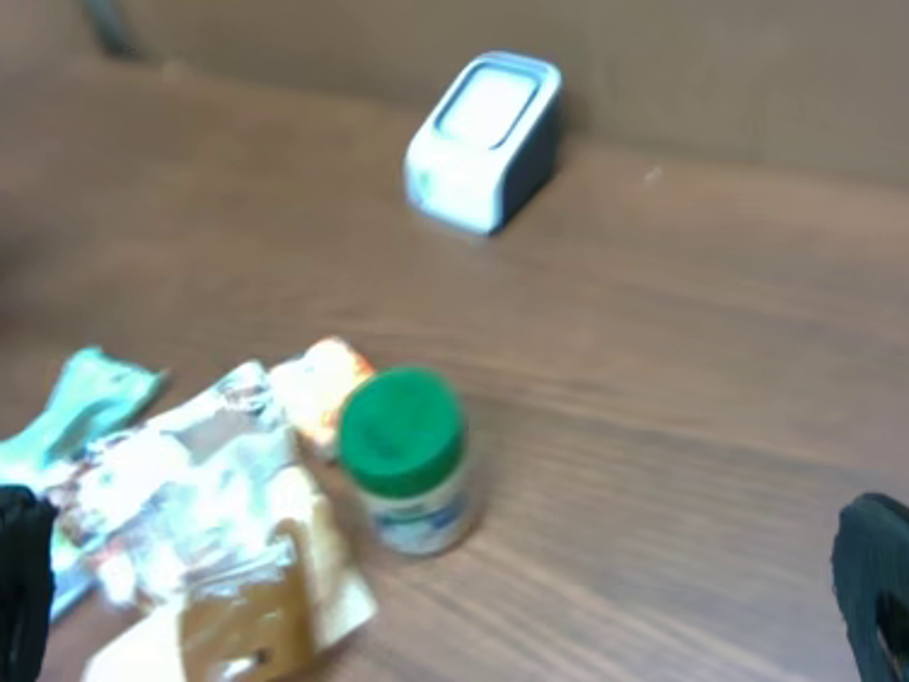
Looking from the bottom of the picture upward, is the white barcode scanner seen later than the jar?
yes
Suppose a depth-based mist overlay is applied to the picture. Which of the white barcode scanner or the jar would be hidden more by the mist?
the white barcode scanner
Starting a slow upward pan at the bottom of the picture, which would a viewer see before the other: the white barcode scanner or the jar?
the jar
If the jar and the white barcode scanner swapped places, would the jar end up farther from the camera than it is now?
yes
